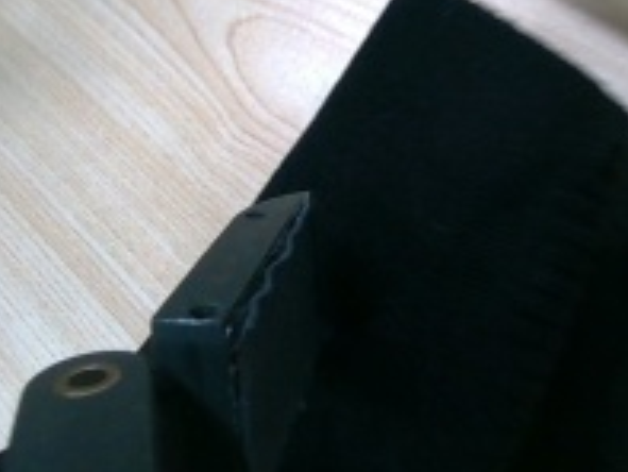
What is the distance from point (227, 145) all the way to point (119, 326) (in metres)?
0.05

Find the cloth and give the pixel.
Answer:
(476, 135)

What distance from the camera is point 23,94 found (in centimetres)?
21.2

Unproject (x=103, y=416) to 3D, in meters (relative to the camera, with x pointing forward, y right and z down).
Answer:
(0.067, -0.018, 0.016)

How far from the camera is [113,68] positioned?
0.20 metres

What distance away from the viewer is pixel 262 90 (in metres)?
0.18

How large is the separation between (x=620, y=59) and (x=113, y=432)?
0.13 meters

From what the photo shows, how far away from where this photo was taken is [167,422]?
0.07 meters

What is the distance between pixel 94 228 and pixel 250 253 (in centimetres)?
11.6

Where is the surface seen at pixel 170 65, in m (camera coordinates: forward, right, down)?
(0.193, -0.037, -0.046)

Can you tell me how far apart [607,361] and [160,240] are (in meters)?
0.11

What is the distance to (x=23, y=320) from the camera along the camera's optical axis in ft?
0.63

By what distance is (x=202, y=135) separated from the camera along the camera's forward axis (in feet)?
0.60

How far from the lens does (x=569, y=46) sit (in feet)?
0.48

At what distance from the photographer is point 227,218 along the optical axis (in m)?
0.17
